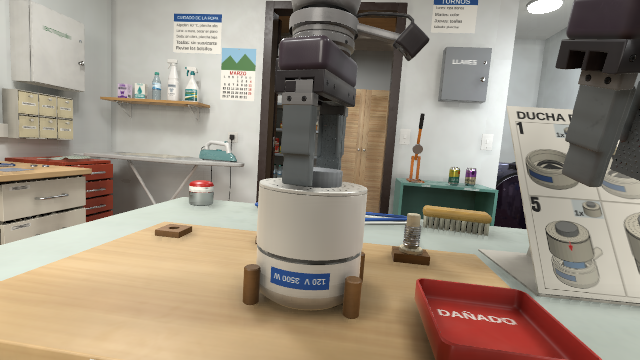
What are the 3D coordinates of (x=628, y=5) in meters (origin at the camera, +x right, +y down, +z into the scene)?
(0.180, -0.102, 0.186)

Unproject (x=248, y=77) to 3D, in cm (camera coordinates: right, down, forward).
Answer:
(-55.9, -80.2, 250.0)

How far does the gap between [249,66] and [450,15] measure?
151.8 cm

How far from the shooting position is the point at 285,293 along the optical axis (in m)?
0.30

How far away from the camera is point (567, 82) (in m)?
3.13

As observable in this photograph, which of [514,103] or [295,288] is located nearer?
[295,288]

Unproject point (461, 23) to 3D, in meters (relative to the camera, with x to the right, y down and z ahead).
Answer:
(1.001, -1.107, 2.261)

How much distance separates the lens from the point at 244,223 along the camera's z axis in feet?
2.25

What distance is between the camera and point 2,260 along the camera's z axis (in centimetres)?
41.5

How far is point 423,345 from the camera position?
0.868 feet

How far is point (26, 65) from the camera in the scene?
6.203ft

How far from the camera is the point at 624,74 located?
207 millimetres

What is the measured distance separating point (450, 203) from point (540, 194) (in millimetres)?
2012

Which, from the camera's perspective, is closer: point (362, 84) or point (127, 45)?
point (127, 45)

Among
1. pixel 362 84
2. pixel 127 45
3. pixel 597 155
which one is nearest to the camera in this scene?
pixel 597 155

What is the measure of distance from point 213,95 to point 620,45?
8.670ft

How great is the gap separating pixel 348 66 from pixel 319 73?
0.06 m

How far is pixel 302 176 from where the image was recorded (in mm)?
293

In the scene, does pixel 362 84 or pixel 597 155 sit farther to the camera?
pixel 362 84

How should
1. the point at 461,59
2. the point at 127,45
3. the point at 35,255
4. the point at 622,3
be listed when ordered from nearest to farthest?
the point at 622,3 → the point at 35,255 → the point at 461,59 → the point at 127,45

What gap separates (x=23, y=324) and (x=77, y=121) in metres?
2.70

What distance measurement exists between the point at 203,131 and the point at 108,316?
2493 mm

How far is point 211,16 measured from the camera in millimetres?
2493
